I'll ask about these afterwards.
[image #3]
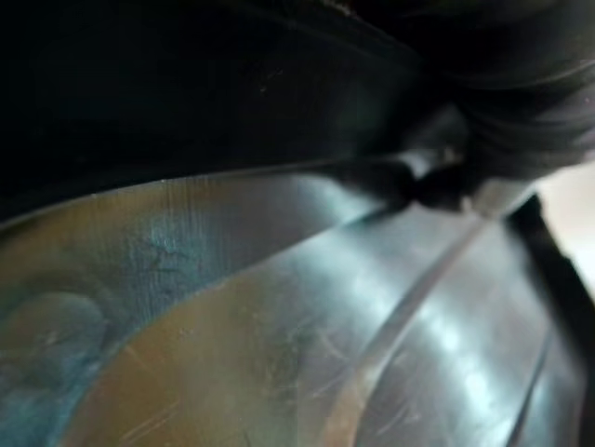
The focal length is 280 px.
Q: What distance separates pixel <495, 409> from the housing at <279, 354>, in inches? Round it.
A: 4 inches
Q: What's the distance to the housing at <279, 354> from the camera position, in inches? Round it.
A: 3 inches
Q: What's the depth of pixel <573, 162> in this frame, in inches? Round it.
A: 3 inches
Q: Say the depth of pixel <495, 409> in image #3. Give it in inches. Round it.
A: 4 inches
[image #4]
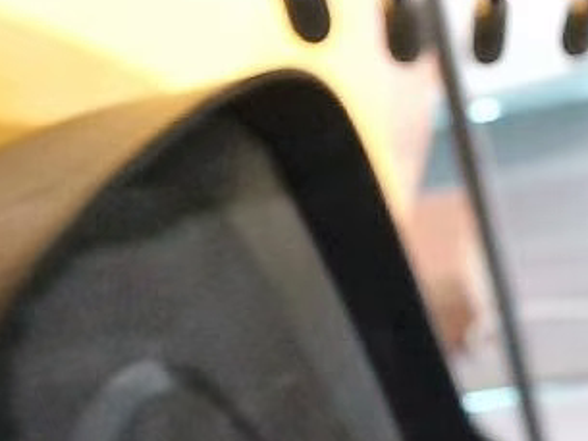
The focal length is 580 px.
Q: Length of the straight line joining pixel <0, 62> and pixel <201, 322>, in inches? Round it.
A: 3 inches
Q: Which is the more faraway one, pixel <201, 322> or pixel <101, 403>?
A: pixel <201, 322>
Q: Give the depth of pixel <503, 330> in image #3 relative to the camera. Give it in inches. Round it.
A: 5 inches
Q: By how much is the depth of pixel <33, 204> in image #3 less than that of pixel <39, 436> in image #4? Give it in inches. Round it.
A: 3 inches
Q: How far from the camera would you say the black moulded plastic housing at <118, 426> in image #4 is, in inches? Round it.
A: 6 inches
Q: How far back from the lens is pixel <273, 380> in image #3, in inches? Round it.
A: 3 inches
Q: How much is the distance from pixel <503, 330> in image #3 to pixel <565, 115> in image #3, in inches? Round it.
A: 4 inches
